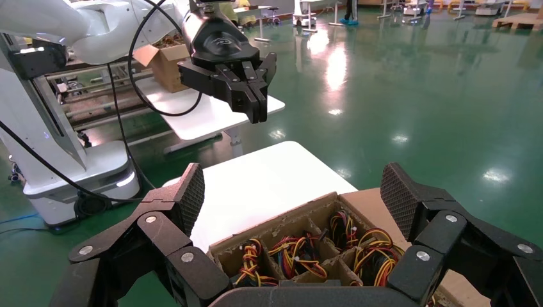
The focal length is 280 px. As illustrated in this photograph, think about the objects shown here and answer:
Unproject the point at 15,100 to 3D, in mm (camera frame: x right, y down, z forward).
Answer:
(-1214, -263, 1300)

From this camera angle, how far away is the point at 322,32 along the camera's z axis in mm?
5923

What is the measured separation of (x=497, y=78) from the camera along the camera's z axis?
3363 millimetres

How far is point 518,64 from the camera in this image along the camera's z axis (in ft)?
12.253

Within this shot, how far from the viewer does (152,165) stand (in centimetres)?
215.5

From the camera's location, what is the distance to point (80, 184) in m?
1.583

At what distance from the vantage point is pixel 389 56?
4.302 metres

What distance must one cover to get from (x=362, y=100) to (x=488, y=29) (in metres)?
4.702

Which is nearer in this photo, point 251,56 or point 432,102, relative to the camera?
point 251,56

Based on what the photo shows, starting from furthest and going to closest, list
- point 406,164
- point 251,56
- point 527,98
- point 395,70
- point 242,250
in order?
point 395,70 > point 527,98 > point 406,164 > point 242,250 > point 251,56

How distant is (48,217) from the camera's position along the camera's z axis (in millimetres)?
1596

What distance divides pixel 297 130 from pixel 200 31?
221.1 cm

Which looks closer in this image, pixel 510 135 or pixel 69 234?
pixel 69 234

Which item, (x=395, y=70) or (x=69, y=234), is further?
(x=395, y=70)

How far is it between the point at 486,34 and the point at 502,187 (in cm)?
492.8

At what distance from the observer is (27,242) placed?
1.584 m

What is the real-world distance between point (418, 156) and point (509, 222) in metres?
0.709

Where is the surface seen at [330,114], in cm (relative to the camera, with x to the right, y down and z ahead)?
(56.0, -42.0, 276.3)

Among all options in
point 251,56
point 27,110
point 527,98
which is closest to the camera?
point 251,56

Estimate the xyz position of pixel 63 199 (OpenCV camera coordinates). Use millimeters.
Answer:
(-1210, 246, 1591)

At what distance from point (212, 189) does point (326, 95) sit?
98.41 inches

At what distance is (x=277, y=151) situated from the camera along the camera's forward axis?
1099 millimetres

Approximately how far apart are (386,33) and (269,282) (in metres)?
6.325
